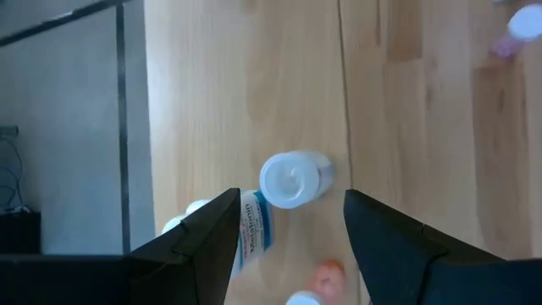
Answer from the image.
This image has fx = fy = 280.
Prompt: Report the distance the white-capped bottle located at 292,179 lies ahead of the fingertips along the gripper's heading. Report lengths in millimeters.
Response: 40 millimeters

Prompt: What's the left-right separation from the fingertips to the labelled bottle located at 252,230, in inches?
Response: left 0.9 inches

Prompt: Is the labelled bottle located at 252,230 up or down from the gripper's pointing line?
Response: down

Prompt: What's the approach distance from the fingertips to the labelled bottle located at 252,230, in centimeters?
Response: 5.6 centimeters

